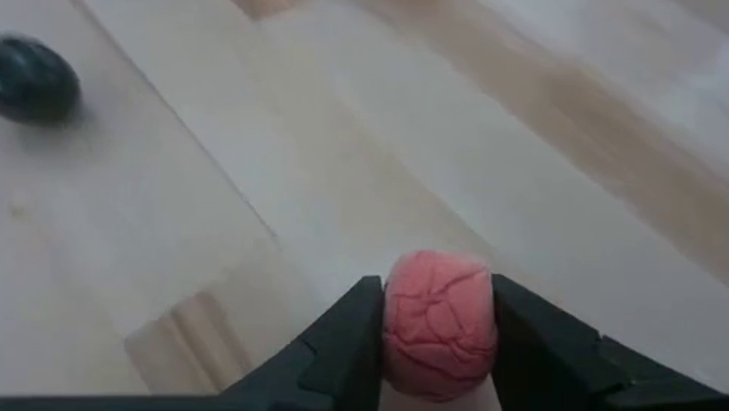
From point [714, 115] to the small pink wrinkled fruit at [439, 334] it is 5.8 inches.
The camera sees the small pink wrinkled fruit at [439, 334] at a depth of 3.5 inches.
From the lens, point [287, 17] is about 7.2 inches away.
Point [714, 115] has a depth from the camera of 6.6 inches.
Along the camera's viewing axis, point [686, 273] is 5.2 inches out.
